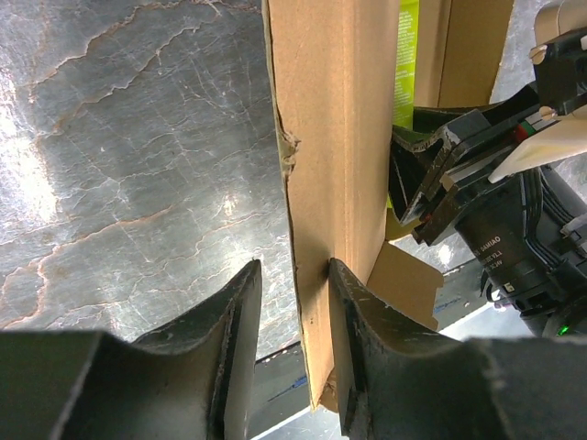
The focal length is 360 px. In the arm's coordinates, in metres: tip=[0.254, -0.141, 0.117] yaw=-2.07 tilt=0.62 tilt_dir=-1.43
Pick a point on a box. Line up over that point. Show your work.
Box: pixel (331, 49)
Spot straight below the gripper: (293, 267)
Offset right in the picture ≈ 0.016 m
Offset up in the picture ≈ 0.082 m
Picture right, in the arm's axes = (cos(yaw), sin(yaw)) = (cos(-2.07), sin(-2.07)) = (-0.479, -0.878)
Picture up, in the arm's axes = (-sin(yaw), cos(yaw)) = (0.878, -0.479)
Move = offset right · picture right + offset up · picture up = 0.016 · (-0.479, -0.878) + 0.082 · (0.878, -0.479) = (0.064, -0.053) m
Goal = tip + move = (0.254, -0.141) + (0.064, -0.053) = (0.318, -0.194) m
Length of the move = √(0.064² + (-0.053)²) = 0.083 m
Lined up already (within 0.02 m)? 0.083 ≥ 0.02, so no
